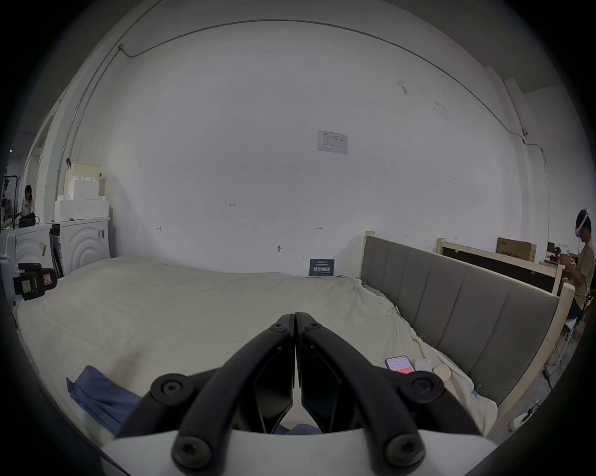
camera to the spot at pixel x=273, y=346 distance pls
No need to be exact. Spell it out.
seven centimetres

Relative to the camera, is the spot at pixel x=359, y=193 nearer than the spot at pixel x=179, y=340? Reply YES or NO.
NO

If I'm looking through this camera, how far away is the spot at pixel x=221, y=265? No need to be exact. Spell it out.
one hundred nineteen centimetres

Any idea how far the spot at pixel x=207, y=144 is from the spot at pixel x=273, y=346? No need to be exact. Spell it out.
one hundred forty centimetres

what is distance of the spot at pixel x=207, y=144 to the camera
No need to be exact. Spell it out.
one hundred seven centimetres

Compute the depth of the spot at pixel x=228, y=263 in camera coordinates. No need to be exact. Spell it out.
one hundred nineteen centimetres

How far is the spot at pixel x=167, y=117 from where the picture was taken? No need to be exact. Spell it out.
ninety-nine centimetres

